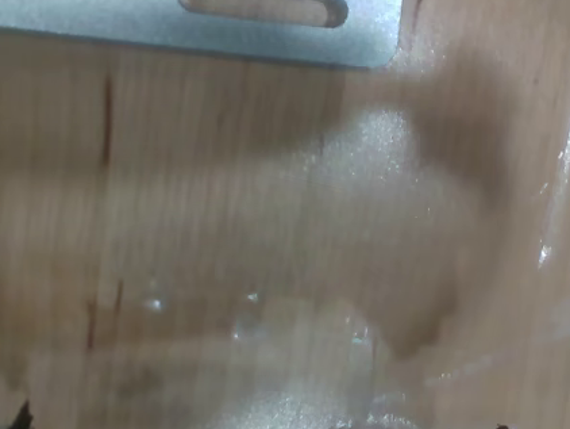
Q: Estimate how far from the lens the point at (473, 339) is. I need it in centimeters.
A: 17.4 centimeters.
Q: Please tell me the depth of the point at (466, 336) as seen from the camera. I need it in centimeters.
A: 17.4 centimeters.
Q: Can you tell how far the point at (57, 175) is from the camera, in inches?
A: 6.2 inches.
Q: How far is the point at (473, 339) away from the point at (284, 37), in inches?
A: 2.9 inches.
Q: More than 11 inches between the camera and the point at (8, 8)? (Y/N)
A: N.
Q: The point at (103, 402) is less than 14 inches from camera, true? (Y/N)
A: Y.
